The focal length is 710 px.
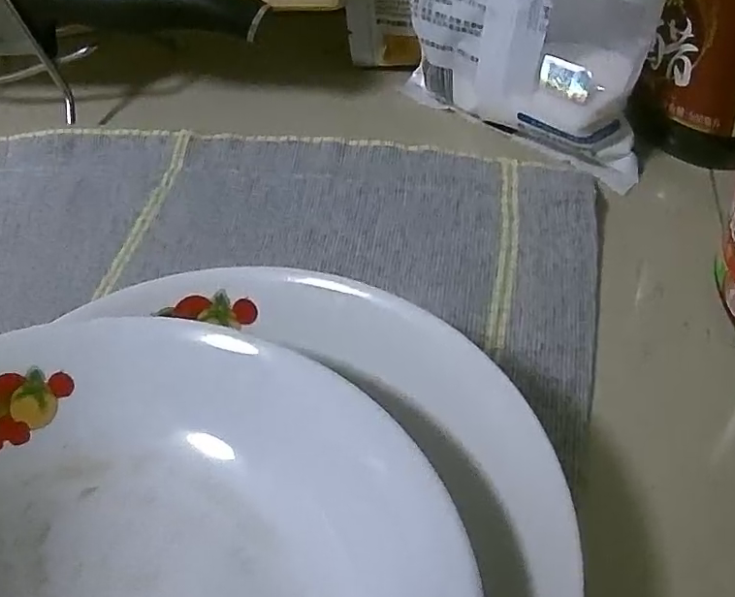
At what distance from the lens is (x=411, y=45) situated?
32.9 centimetres

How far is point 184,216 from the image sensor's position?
0.282 m

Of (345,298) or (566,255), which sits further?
(566,255)

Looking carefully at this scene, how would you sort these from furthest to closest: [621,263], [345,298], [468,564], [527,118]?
1. [527,118]
2. [621,263]
3. [345,298]
4. [468,564]

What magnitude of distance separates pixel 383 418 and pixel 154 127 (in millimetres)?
243

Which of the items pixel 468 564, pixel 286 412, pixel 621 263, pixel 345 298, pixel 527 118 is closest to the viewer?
pixel 468 564

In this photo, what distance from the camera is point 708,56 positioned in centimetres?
24.6

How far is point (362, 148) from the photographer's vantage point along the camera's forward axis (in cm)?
29.9

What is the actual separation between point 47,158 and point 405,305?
23.4cm

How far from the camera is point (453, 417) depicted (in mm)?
159

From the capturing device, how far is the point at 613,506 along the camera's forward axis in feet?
0.615

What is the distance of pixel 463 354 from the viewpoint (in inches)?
6.61

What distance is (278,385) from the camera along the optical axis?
156mm

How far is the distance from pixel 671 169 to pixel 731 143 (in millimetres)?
30

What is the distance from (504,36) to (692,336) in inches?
5.11

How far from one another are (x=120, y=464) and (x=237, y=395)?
3.5cm

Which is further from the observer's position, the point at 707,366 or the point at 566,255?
the point at 566,255

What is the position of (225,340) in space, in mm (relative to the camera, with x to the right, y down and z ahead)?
(-32, 9, 161)

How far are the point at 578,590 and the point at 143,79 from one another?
1.119 ft

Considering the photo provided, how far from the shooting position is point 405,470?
13.6cm

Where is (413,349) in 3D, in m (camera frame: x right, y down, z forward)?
(0.011, 0.012, 0.172)

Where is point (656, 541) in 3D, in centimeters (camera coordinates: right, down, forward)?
(8.2, 6.1, 17.9)

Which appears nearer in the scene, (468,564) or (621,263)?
(468,564)
